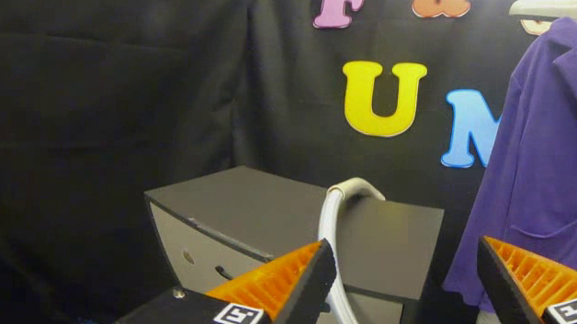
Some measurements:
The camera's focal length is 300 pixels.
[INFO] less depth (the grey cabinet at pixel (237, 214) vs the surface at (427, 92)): the grey cabinet at pixel (237, 214)
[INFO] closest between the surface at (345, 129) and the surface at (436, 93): the surface at (436, 93)
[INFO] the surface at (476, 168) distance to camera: 87 cm
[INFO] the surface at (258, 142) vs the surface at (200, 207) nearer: the surface at (200, 207)
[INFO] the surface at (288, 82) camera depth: 115 cm
